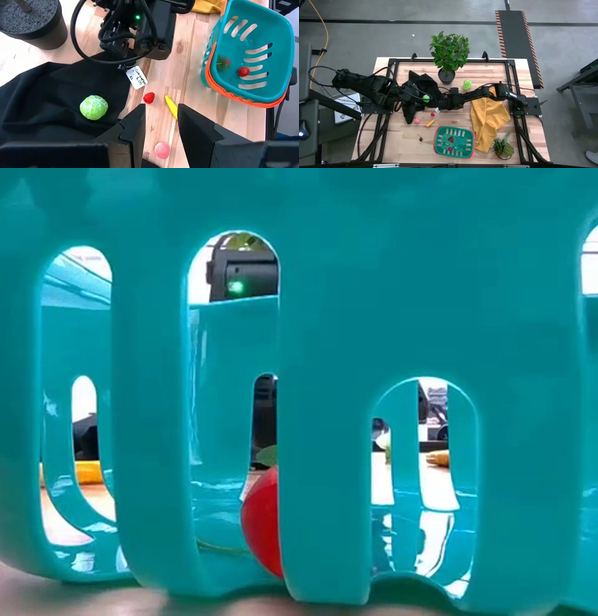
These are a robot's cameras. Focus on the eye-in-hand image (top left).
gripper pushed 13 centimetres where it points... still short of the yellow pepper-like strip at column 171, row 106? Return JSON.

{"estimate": true}

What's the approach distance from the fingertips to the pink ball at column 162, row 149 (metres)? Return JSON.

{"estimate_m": 0.155}

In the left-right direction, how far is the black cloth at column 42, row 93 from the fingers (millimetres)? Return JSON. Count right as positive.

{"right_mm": -230}

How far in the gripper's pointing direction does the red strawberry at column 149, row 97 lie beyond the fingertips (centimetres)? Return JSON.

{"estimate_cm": 21.1}

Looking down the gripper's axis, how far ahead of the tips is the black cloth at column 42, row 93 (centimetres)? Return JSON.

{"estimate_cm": 18.3}

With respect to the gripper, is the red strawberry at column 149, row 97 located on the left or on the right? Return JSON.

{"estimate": "left"}

